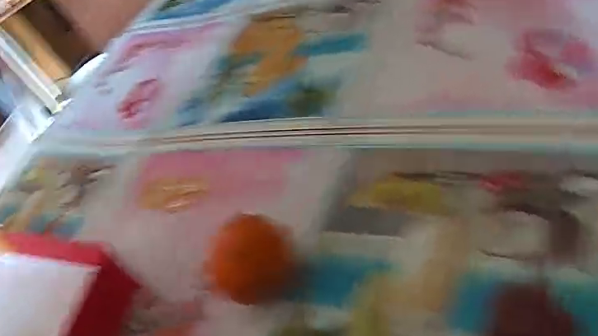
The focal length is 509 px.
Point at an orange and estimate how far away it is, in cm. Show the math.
Location: (249, 257)
Edges: (211, 244), (296, 276)
Span in pixels = sqrt((296 - 211)^2 + (276 - 244)^2) = 91 px
Physical span ≈ 3.3 cm
Depth = focal length * physical span / span in pixels = 509 * 3.3 / 91 = 18.5 cm
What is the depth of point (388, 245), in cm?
18.0
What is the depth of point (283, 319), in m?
0.186
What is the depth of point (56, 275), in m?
0.275
